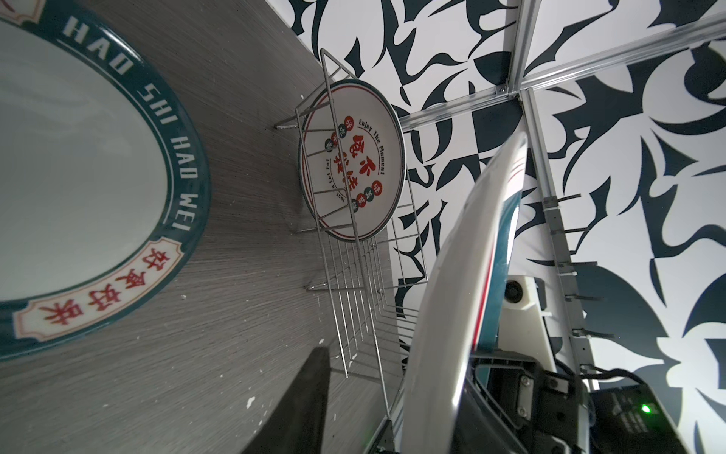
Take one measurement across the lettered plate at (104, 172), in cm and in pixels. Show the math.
Physical span ≈ 19.0 cm
Edges: (104, 25), (104, 325)
Apparent span = 325 - 25 = 300 px
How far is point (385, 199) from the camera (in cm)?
32.1
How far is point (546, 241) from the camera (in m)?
0.670
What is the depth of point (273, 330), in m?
0.313
